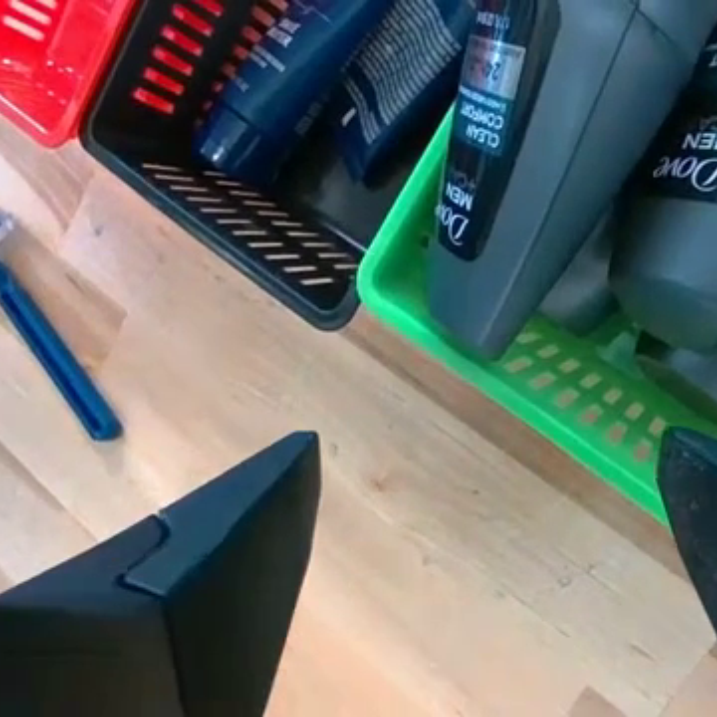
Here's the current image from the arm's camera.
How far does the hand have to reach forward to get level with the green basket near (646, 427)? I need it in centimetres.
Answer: Something like 5.1 centimetres.
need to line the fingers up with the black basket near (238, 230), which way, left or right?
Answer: From what I can see, left.
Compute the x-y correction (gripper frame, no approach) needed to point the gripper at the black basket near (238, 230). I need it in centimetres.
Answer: The gripper should go 7.0 centimetres to the left and 2.5 centimetres up.
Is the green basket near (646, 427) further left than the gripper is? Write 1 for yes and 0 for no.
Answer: 0
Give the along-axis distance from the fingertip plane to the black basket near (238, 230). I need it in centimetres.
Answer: Roughly 9.2 centimetres.
